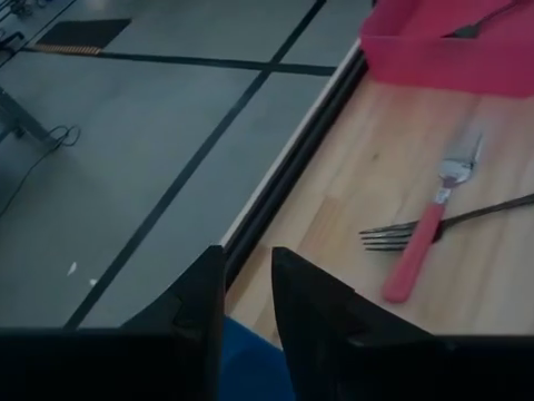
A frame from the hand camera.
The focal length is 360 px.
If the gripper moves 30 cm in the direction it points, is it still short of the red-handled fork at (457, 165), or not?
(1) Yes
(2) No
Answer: 2
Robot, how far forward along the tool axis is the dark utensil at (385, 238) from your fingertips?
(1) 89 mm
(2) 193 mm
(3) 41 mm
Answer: 2
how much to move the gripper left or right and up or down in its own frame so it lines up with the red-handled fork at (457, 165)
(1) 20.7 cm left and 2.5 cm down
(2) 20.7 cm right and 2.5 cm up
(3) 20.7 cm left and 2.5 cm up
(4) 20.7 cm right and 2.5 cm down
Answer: 4
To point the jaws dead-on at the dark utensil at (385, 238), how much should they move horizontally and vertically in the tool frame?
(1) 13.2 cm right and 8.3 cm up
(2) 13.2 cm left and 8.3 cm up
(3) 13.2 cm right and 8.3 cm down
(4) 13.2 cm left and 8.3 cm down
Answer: 3
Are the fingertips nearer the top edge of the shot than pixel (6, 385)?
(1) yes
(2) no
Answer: 1
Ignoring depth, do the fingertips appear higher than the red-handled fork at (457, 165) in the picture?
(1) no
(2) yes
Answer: 1
